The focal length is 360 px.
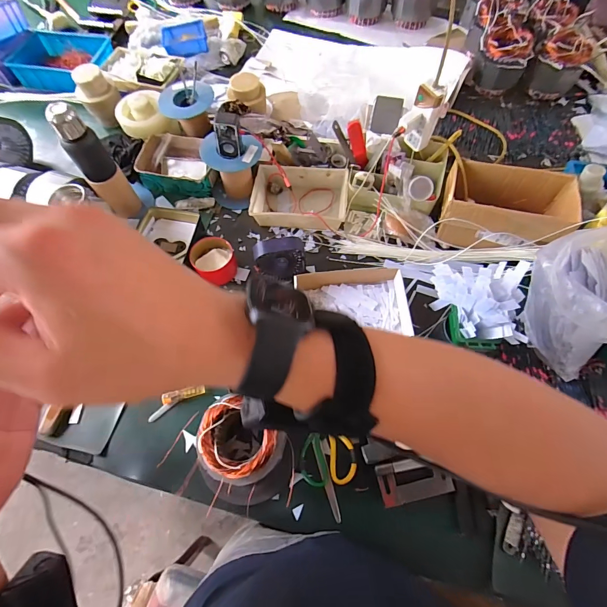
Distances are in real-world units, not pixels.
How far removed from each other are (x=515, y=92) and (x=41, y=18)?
179.0 centimetres

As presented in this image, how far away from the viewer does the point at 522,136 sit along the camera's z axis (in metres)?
1.08

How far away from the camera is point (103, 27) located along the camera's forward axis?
1354 mm

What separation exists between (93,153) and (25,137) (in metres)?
0.44

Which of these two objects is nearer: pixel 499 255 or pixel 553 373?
pixel 553 373

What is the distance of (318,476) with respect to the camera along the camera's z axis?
697 mm

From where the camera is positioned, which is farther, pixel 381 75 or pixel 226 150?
pixel 381 75

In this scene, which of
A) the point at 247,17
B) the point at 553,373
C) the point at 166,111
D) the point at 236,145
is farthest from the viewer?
the point at 247,17

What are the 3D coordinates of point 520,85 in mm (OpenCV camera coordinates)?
(676, -678, 1110)

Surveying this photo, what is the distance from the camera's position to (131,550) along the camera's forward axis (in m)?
1.31

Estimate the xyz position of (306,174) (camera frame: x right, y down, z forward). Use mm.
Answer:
(8, -358, 989)

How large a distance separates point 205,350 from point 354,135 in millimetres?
860

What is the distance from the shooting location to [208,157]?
35.07 inches

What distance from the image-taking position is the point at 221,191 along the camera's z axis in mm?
1023

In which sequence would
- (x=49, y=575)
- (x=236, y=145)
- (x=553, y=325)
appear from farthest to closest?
(x=236, y=145)
(x=553, y=325)
(x=49, y=575)

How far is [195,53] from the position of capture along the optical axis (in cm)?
122.6

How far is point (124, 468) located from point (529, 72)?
150.2cm

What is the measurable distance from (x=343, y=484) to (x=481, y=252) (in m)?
0.65

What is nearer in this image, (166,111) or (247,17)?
(166,111)

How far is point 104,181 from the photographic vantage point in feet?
2.90

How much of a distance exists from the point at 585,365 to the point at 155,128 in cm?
124.2

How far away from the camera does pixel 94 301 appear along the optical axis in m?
0.14

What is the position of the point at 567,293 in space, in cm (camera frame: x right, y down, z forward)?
(47.4, -1.8, 63.9)
